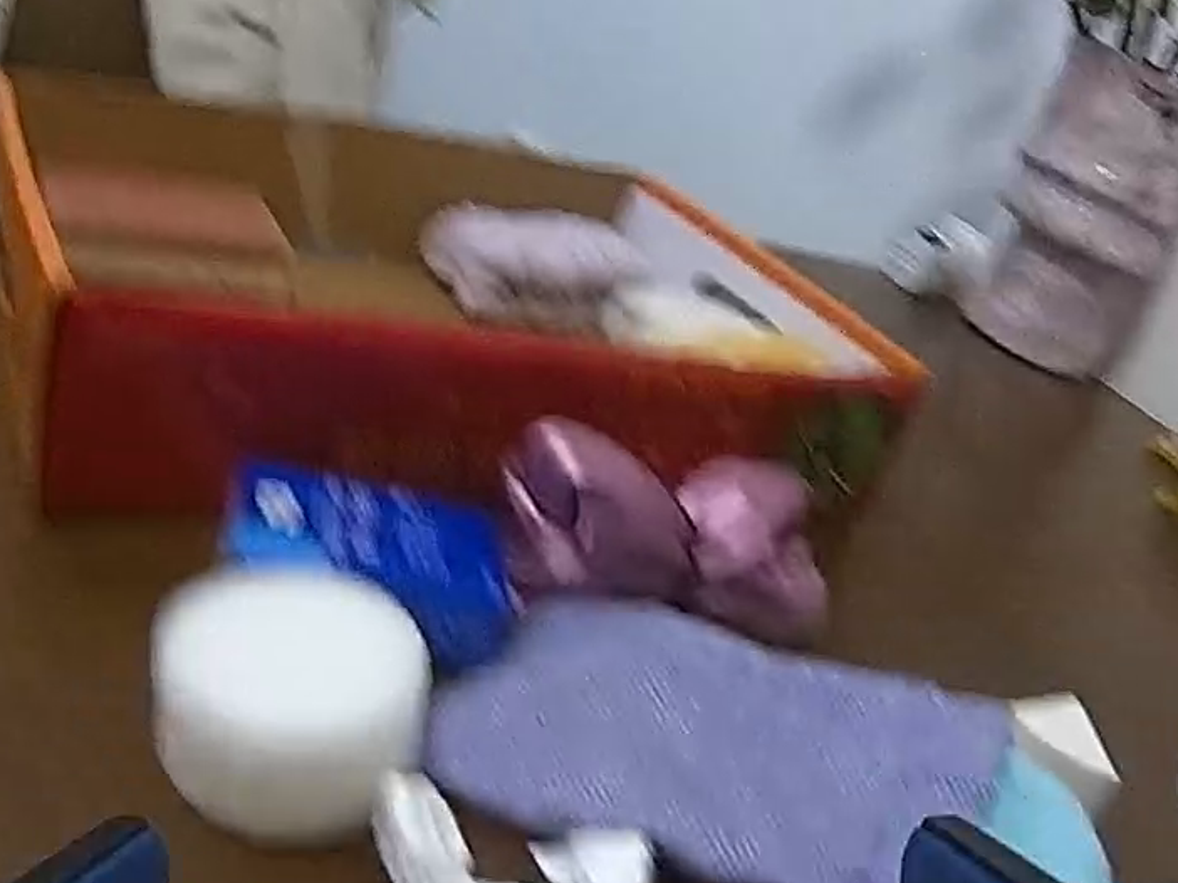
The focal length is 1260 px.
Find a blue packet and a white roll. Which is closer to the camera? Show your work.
Blue packet: at (378, 546), depth ≈ 32.8 cm
White roll: at (284, 704), depth ≈ 25.1 cm
Depths: 25.1 < 32.8
Closer: white roll
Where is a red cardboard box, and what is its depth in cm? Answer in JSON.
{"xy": [477, 397], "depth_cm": 37.1}
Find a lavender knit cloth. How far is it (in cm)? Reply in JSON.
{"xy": [714, 747], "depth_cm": 28.2}
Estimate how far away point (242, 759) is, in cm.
24.7
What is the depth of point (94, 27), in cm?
105.0
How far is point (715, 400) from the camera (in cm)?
41.5
